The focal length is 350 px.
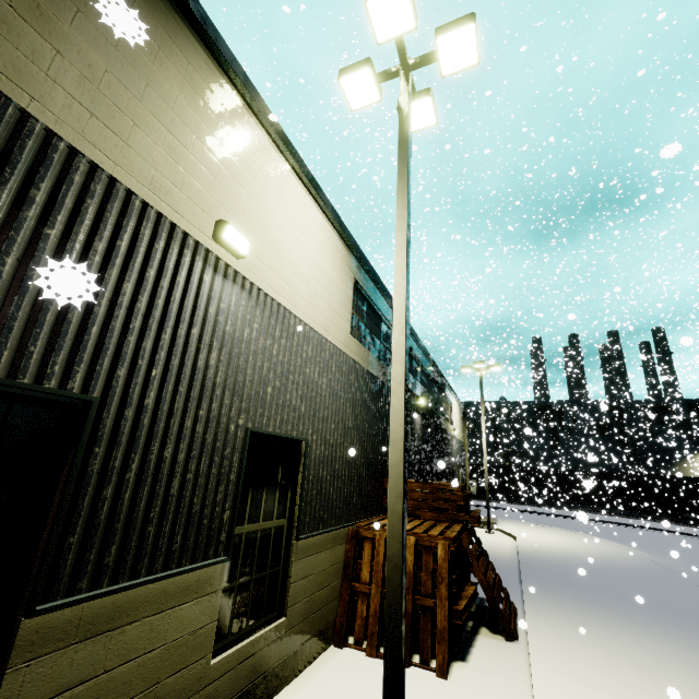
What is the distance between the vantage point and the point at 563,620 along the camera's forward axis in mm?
7383

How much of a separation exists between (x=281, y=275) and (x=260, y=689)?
5.64m

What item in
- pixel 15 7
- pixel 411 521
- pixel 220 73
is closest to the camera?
pixel 15 7

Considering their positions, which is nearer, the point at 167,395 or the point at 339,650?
the point at 167,395

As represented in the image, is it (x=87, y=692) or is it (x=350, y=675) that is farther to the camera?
(x=350, y=675)

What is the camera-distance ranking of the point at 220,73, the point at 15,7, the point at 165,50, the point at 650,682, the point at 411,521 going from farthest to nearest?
1. the point at 411,521
2. the point at 650,682
3. the point at 220,73
4. the point at 165,50
5. the point at 15,7

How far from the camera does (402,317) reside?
4.64 metres

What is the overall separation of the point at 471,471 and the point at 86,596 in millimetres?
64564

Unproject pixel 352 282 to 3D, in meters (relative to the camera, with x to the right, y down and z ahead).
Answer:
(0.06, -1.60, 8.30)

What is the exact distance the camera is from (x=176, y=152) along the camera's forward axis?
387cm

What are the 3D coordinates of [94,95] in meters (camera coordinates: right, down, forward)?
(-2.26, -2.25, 3.10)

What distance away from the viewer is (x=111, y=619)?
292cm

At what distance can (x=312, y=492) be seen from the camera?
19.7 feet

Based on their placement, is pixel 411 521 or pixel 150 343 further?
pixel 411 521

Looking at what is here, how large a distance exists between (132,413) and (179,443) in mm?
628

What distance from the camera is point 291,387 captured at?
5609mm

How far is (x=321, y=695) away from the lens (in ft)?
15.8

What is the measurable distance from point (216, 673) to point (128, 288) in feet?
13.9

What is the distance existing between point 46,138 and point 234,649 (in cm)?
549

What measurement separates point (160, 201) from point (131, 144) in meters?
0.53

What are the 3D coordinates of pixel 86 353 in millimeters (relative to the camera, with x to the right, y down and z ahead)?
(-2171, 32, 2889)

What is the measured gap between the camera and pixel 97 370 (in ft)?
9.70

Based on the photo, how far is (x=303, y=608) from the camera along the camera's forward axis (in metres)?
5.47
